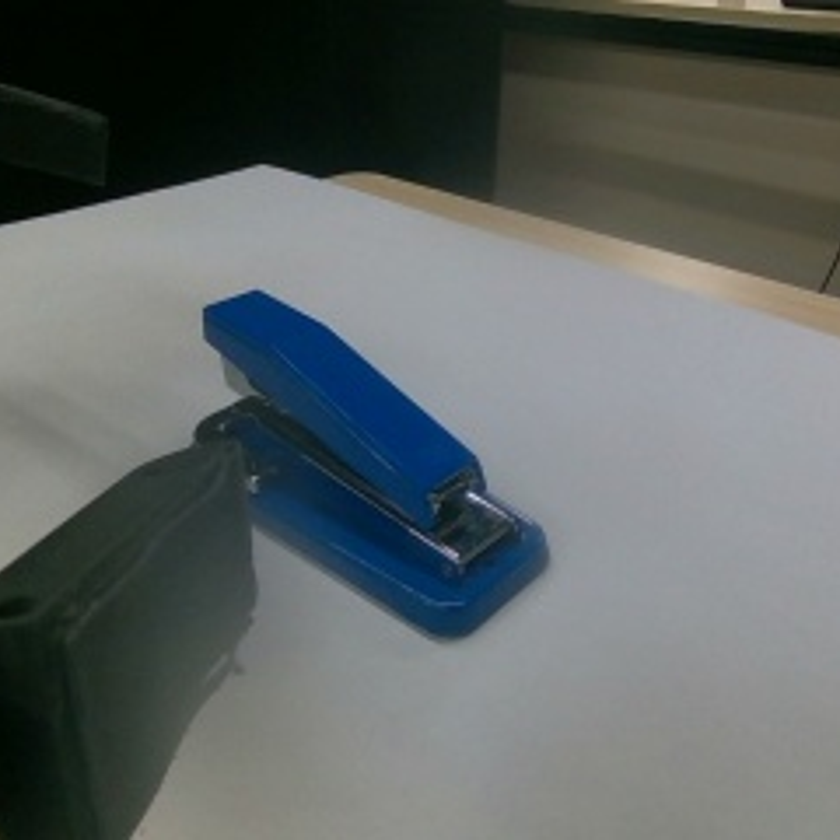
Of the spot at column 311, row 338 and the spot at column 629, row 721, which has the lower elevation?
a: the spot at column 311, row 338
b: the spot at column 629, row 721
b
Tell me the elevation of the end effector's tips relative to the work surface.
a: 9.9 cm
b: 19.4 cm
a
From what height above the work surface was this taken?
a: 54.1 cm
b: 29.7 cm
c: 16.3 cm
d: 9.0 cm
c
